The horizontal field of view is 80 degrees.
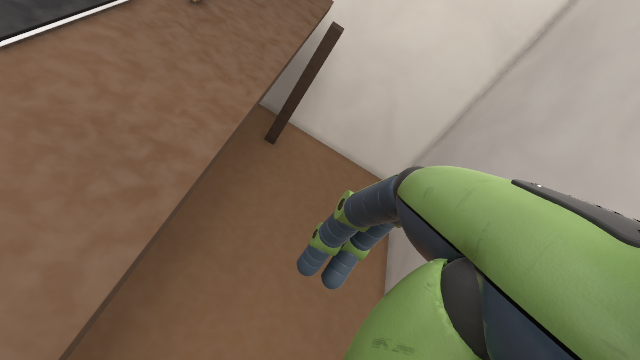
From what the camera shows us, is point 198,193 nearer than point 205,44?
No

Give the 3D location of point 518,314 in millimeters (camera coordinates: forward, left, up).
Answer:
(61, -32, -22)

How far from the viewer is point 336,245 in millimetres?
200

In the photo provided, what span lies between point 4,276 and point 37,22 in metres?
0.477

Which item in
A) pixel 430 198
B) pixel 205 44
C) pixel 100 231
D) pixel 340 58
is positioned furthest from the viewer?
pixel 340 58

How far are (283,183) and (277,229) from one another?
294 mm

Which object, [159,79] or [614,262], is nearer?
[614,262]

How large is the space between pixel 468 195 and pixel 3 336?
46.9 cm

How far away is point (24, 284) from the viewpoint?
40.8 cm

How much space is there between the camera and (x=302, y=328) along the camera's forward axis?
1410mm

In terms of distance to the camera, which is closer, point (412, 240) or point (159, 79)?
point (412, 240)

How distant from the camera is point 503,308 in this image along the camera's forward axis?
0.064 m

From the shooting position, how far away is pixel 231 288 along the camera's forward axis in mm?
1369

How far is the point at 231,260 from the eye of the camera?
144.5cm

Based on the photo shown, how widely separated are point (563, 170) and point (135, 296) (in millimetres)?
1372

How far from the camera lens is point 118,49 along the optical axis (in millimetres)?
734

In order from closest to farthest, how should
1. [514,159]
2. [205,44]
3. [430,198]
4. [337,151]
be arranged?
[430,198], [205,44], [514,159], [337,151]

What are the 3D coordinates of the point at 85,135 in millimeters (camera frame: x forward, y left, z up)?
(569, 351, 67)

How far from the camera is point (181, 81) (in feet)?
2.522

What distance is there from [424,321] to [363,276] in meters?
1.730

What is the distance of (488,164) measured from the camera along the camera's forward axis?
1542mm

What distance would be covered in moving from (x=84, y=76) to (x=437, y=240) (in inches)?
28.53

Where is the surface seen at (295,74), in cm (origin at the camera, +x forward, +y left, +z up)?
(207.7, 13.4, 57.6)
